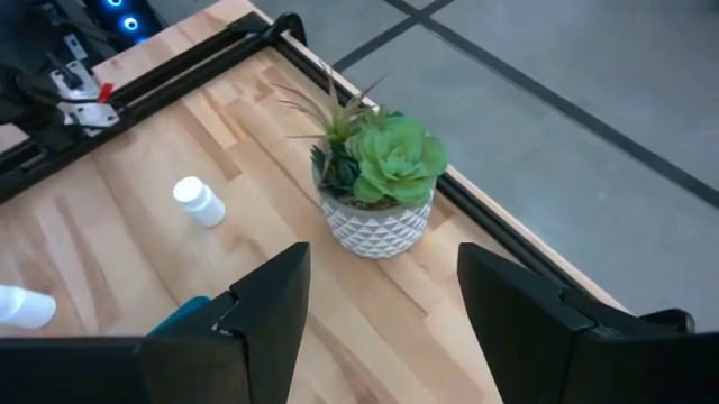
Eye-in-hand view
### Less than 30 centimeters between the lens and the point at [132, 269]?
No

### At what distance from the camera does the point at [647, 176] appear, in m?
Looks like 1.425 meters.

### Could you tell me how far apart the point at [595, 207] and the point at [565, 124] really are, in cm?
roughly 40.7 centimeters

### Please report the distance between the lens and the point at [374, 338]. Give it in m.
0.414 meters or so.

